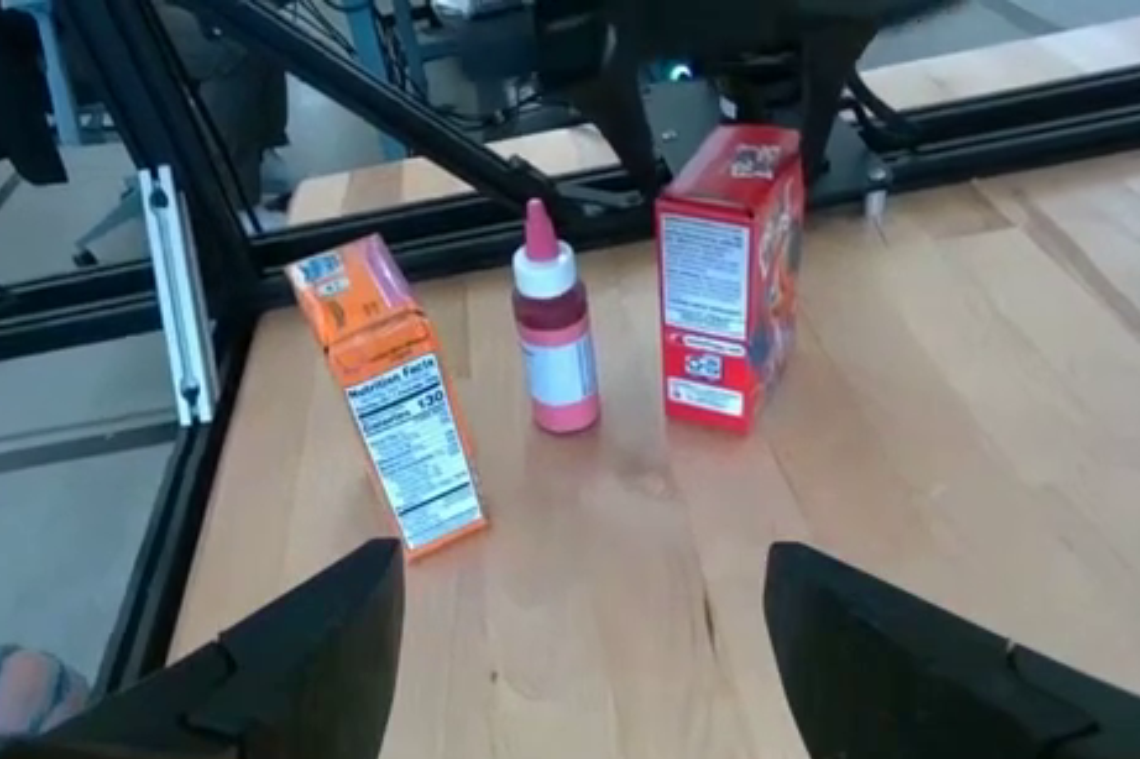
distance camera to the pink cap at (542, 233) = 34.5 cm.
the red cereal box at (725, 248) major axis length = 13.7 cm.
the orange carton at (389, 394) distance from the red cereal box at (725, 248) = 14.5 cm.
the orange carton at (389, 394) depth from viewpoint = 30.3 cm.
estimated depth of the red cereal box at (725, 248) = 32.0 cm.
